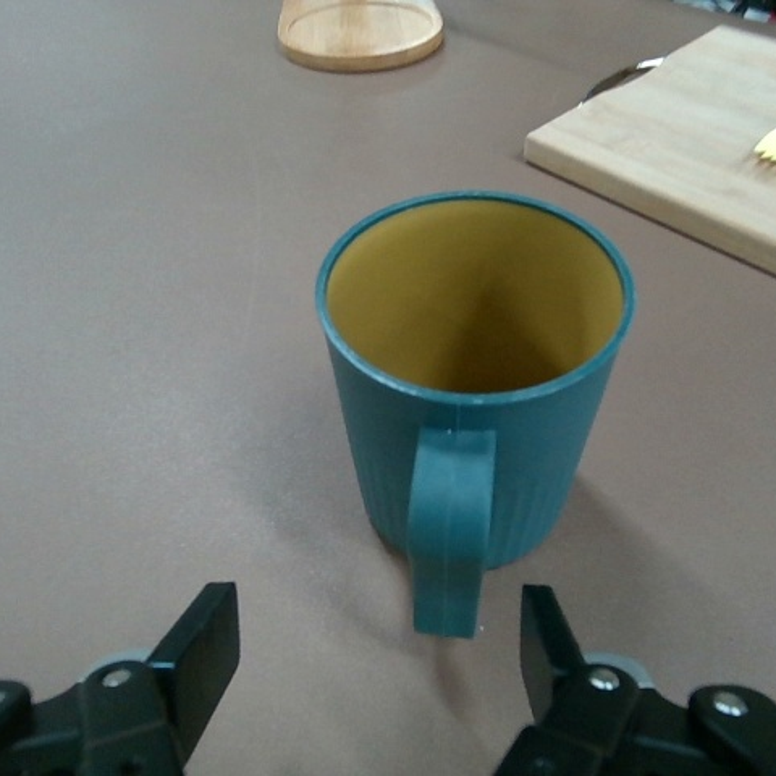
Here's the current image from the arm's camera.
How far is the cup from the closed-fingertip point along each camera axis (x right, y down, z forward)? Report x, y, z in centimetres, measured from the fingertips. 3.0, -9.3, 5.4
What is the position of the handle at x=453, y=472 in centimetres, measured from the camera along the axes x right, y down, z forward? 0.8, 1.7, 13.8
